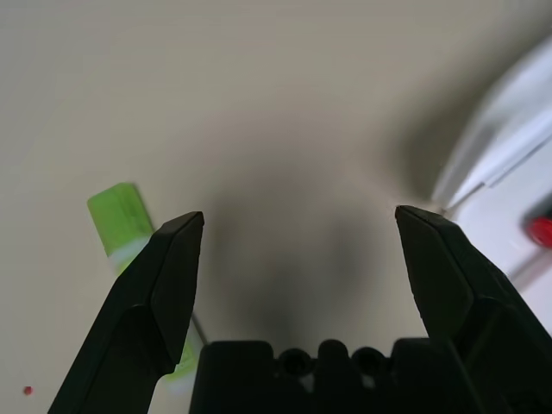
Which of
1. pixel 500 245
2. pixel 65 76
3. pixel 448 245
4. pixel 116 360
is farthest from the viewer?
pixel 65 76

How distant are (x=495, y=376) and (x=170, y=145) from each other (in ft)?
0.594

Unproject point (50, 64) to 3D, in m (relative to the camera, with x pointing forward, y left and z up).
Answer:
(0.216, 0.143, 0.092)

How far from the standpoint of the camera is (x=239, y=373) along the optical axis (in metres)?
0.062

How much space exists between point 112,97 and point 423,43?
190 mm

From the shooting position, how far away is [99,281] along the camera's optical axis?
0.604 ft

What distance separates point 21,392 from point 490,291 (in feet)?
0.707

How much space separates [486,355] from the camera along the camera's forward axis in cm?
7.7

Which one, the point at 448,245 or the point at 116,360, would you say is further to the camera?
the point at 448,245

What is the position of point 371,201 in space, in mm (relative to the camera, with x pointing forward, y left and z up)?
(184, -52, 4)

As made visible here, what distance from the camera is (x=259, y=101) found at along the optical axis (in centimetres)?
20.1

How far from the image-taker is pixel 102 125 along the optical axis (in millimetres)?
204

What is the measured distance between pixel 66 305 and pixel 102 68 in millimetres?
143

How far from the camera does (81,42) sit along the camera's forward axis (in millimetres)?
218

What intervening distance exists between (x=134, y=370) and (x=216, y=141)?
0.466 feet

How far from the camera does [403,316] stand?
17.0cm

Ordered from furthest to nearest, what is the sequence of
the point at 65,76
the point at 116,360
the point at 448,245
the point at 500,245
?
the point at 65,76 > the point at 500,245 > the point at 448,245 > the point at 116,360

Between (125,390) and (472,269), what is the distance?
8.5 cm

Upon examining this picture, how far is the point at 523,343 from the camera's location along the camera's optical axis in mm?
69

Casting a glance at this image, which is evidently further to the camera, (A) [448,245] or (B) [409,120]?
(B) [409,120]

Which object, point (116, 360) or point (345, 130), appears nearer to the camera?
point (116, 360)

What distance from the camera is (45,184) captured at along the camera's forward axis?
199 millimetres

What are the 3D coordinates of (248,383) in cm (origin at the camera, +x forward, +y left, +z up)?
(6.0, 0.5, -3.1)
